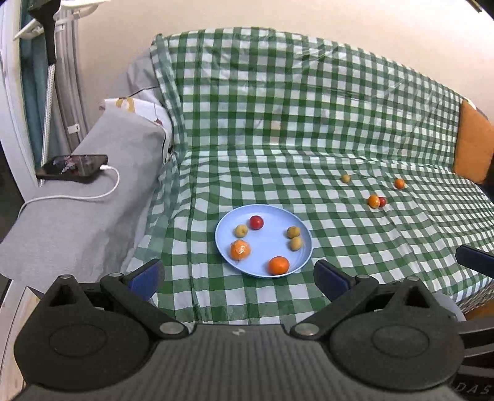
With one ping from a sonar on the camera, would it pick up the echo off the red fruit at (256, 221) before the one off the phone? no
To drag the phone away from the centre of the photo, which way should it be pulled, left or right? left
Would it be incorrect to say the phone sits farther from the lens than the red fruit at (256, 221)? yes
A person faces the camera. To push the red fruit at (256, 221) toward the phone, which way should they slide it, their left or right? right
